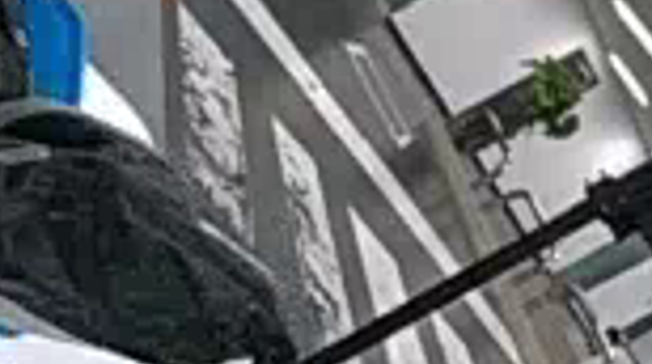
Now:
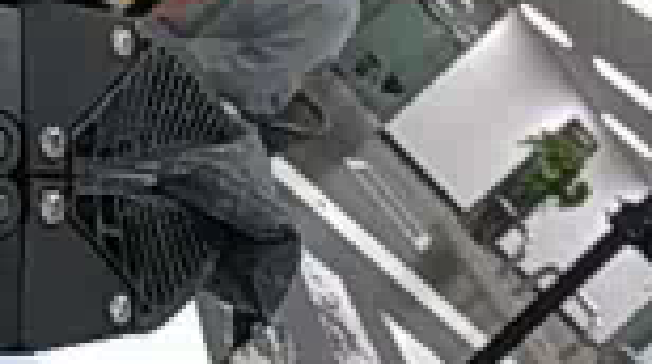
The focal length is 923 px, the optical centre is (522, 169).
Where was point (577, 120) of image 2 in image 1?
[583, 53]
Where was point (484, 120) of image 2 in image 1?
[492, 31]
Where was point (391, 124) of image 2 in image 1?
[399, 15]
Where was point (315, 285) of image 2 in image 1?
[290, 168]
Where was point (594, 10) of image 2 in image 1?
out of view
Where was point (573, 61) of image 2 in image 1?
out of view
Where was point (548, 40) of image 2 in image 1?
out of view
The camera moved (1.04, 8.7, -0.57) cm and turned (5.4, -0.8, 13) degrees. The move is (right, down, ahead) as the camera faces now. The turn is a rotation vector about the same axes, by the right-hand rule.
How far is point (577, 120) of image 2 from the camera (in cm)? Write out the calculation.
Same point in image 1: (583, 53)
Lens distortion: small
Without the rotation = (583, 53) rotated by (-5.4, 0.8, -13) degrees = (578, 128)
Shift in y = 128 - 120 = 8 px, too small to triangulate
Depth by eye ~ 718.4 cm
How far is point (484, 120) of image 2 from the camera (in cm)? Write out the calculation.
Same point in image 1: (492, 31)
Lens distortion: small
Without the rotation = (492, 31) rotated by (-5.4, 0.8, -13) degrees = (485, 127)
Shift in y = 127 - 120 = 7 px, too small to triangulate
Depth by eye ~ 713.9 cm
